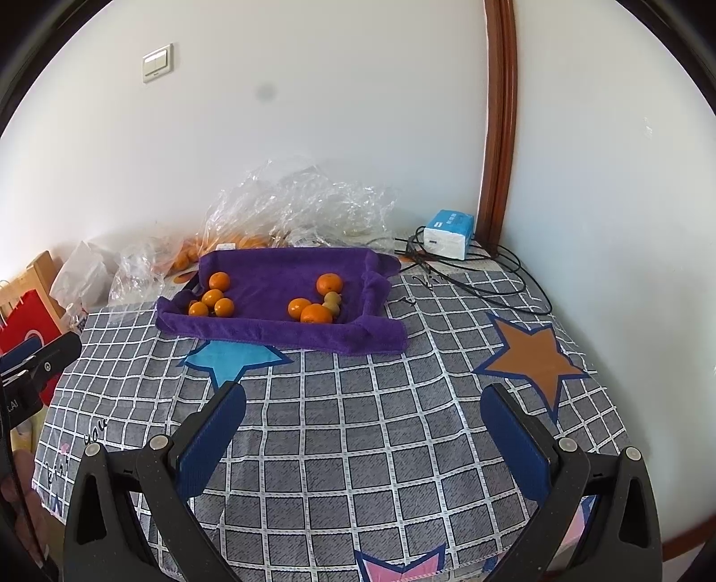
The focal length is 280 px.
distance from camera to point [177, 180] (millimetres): 506
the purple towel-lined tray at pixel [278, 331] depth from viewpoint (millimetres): 348
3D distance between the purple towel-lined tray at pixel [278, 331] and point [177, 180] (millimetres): 502
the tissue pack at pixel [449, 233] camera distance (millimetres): 516
